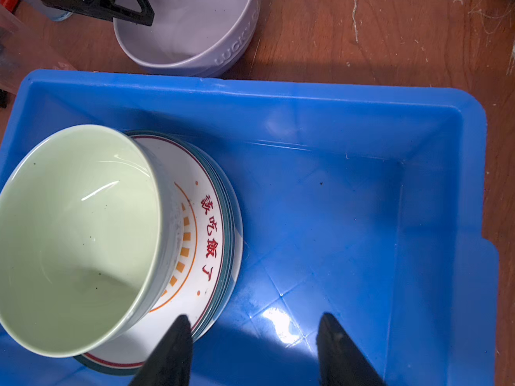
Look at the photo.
Should a rope on the blue plastic bin at (x=353, y=168) be pulled leftwards to centre it in the frame?
yes

Assuming grippers parked at each side edge of the image and the closer one picks things up, will the right gripper pick up the blue plastic bin at (x=353, y=168)?
yes

